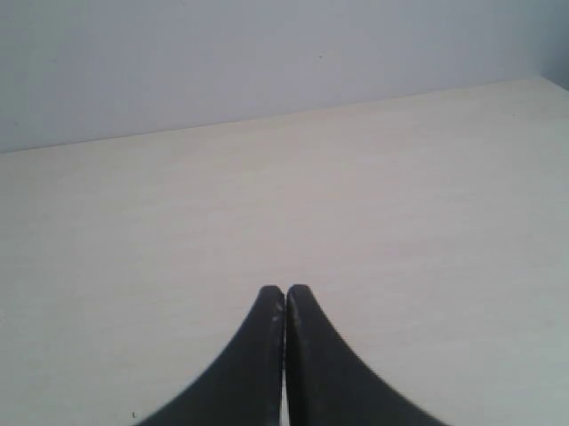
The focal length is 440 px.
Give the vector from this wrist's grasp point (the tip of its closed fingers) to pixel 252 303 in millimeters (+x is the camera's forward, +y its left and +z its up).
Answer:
(246, 25, -58)

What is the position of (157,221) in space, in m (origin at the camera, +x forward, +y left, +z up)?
(0.481, 0.137, -0.028)

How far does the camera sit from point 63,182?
0.580 metres

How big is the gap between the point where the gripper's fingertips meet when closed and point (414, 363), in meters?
0.222

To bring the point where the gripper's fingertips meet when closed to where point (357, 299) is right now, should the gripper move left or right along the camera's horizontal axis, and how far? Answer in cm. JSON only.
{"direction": "right", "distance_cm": 6.1}

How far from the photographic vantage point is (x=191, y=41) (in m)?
0.611

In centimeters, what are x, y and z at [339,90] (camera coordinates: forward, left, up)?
(67.2, -8.6, 16.1)

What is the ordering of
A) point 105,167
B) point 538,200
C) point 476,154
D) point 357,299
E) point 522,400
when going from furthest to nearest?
point 105,167
point 476,154
point 538,200
point 357,299
point 522,400

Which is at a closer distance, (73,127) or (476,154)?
(476,154)

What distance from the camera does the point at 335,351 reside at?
0.084 m

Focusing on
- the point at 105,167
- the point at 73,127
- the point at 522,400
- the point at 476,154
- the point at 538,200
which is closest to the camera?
the point at 522,400

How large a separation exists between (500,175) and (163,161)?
41.8 cm

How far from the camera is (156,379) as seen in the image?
0.317 meters

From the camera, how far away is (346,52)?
63.7cm

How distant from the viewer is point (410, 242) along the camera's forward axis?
406mm

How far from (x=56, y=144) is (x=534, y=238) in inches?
25.91

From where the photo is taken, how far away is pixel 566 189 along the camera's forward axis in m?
0.446

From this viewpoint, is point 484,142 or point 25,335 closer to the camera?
point 25,335

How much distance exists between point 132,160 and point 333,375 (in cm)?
58.6

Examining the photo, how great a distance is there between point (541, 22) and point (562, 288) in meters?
0.461

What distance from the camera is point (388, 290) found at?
0.360 m

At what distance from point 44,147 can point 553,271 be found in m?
0.683

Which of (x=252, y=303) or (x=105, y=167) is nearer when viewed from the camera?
(x=252, y=303)

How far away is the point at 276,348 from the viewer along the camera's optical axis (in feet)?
0.285

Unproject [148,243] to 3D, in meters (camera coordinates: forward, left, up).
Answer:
(0.450, 0.138, -0.049)

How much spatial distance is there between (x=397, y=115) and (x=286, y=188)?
0.760ft

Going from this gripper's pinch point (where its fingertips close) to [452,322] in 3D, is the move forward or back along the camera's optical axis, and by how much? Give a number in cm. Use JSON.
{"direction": "forward", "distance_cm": 20.8}
